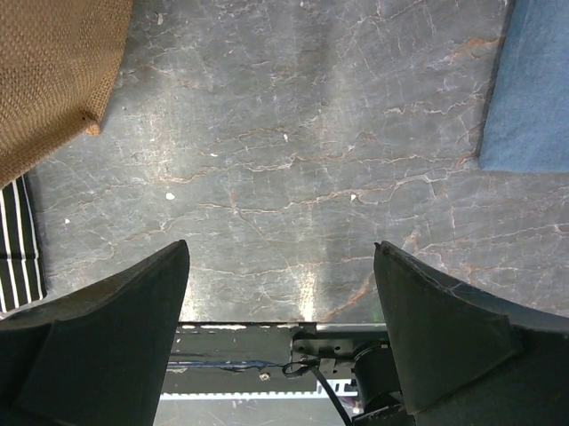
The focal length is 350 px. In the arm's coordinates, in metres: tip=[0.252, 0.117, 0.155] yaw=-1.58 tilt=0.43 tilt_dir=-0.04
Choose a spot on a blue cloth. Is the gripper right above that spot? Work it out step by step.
Blue cloth: at (526, 130)
Where the gripper would land: (278, 153)
Error right in the image ≈ 0.183 m
Error up in the image ≈ 0.024 m
Image right, in the arm's axes = (cos(yaw), sin(yaw)) = (cos(-1.58), sin(-1.58)) = (-0.009, -1.000)
Image up, in the arm's axes = (-sin(yaw), cos(yaw)) = (1.000, -0.009)
Move = error right × image right + error up × image up = 0.183 × (-0.009, -1.000) + 0.024 × (1.000, -0.009) = (0.022, -0.183) m
Target = tip + move = (0.252, 0.117) + (0.022, -0.183) = (0.274, -0.066) m
Distance to move = √(0.022² + (-0.183)²) = 0.184 m
Lined up (within 0.02 m)? 0.184 ≥ 0.02, so no
